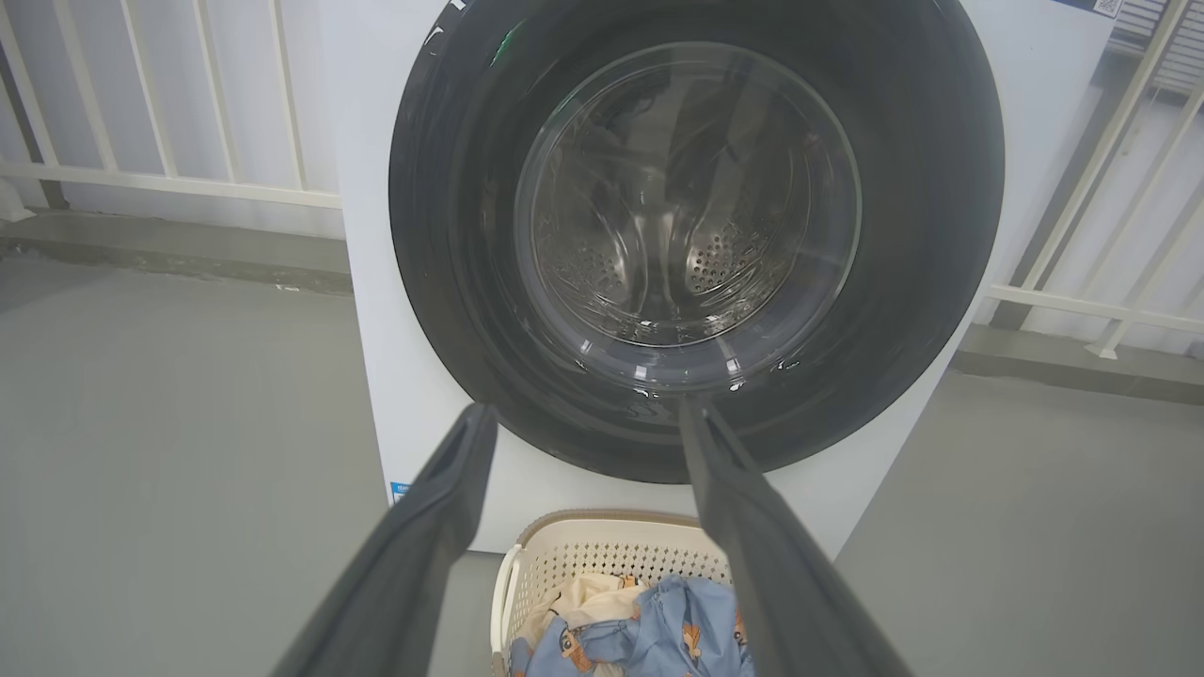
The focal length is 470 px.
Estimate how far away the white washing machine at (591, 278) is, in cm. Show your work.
True size ≈ 53.3 cm
Opposite edges: (353, 278), (990, 278)
Size in the image = 990 - 353 = 637 px
Depth = focal length * true size / size in the image = 470 * 53.3 / 637 = 39.3 cm
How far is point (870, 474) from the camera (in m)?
0.524
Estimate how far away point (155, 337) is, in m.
0.979
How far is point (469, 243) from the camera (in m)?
0.390
